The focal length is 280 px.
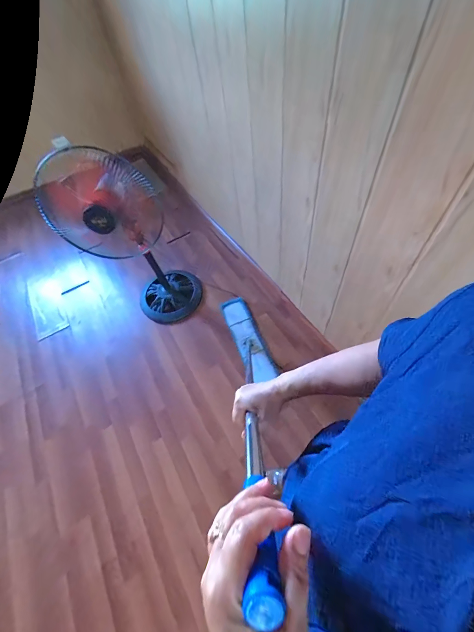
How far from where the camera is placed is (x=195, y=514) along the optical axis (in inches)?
43.39

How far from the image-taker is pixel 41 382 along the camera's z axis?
1.426 m

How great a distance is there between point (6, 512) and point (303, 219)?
172.3 cm

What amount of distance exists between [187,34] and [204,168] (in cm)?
64.9

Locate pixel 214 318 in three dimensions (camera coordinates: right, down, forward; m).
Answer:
(-0.127, 0.015, 1.587)

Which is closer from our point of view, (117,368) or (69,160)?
(69,160)

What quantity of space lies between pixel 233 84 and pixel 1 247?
2030mm

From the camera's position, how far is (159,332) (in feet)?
4.990

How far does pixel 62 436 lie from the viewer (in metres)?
1.294

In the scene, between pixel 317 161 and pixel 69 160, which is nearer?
pixel 317 161

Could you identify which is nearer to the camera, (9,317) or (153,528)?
(153,528)

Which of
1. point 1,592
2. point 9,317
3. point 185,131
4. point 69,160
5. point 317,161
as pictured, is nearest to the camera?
point 317,161

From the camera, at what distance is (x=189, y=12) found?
3.188 ft

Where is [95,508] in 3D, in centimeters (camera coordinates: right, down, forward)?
(-58.7, 80.1, 115.5)

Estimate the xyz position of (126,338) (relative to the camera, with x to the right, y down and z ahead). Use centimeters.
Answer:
(-61.2, 12.6, 154.1)

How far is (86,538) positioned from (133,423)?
17.68 inches

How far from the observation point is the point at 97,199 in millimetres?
1079

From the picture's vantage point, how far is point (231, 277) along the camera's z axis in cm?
169.2

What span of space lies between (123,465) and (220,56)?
5.429 ft

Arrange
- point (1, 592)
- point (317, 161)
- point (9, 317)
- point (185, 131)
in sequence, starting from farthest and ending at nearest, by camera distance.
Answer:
point (9, 317) → point (185, 131) → point (1, 592) → point (317, 161)

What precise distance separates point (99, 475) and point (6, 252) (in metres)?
1.814

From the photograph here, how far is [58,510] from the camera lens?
3.841ft

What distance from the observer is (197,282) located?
1673mm
